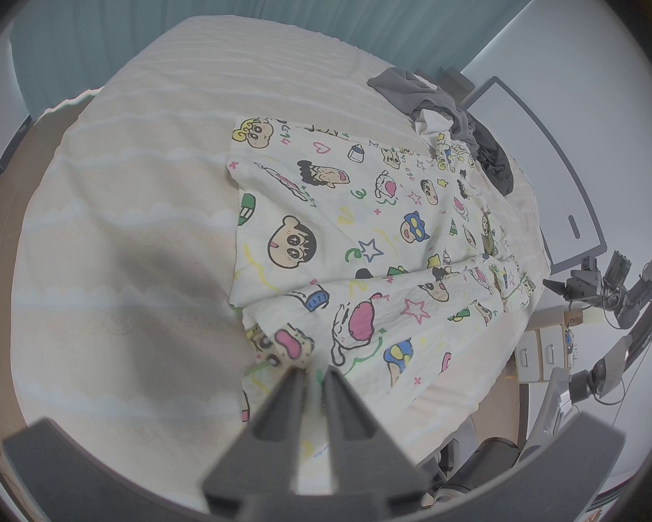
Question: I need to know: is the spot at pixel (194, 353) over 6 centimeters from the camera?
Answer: yes

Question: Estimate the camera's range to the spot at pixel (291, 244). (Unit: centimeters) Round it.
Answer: approx. 14 centimeters

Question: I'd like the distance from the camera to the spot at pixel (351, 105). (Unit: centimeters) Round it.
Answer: approx. 31 centimeters

